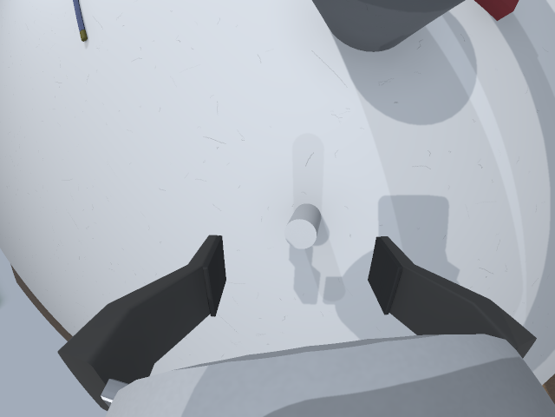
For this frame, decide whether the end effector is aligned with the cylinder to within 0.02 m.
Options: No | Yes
Yes
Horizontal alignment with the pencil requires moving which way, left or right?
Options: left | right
left
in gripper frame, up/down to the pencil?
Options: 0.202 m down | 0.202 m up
0.202 m up
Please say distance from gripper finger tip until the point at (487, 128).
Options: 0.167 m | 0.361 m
0.167 m
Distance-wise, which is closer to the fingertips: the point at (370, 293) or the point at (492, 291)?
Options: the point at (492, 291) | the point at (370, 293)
the point at (370, 293)
